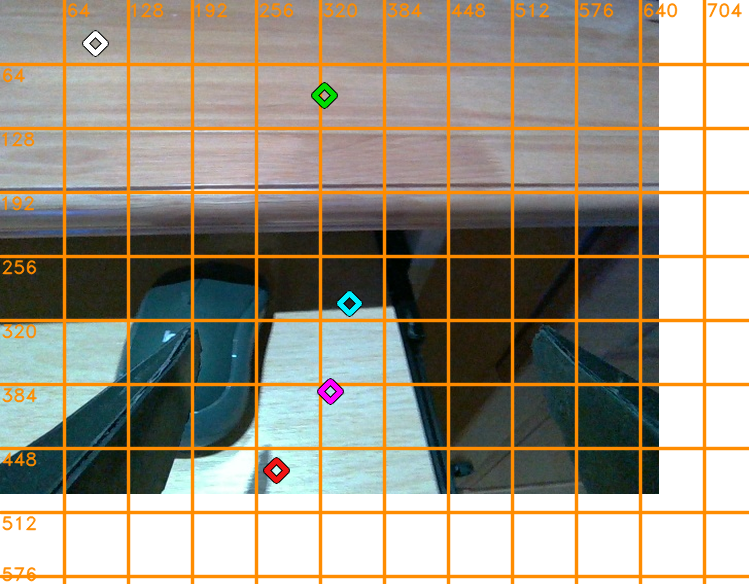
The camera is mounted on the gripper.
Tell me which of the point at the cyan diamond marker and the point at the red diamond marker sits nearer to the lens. The point at the red diamond marker
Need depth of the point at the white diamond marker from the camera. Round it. ~25 centimetres
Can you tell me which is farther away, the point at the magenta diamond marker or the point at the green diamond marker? The point at the green diamond marker
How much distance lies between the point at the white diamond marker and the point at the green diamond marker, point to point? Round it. ~16 centimetres
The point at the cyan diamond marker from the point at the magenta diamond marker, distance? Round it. ~5 centimetres
